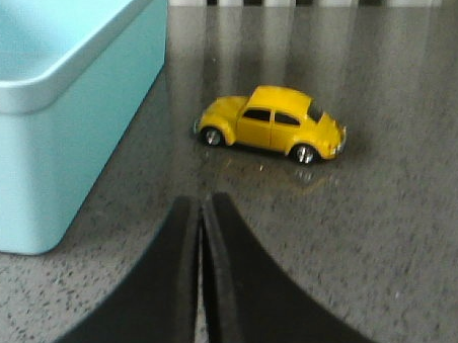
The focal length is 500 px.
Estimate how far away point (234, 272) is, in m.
0.08
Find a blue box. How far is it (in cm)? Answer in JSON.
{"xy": [25, 62], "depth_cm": 53.1}
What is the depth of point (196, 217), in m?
0.10
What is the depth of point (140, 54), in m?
0.41
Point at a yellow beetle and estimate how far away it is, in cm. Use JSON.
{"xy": [278, 119], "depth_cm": 35.1}
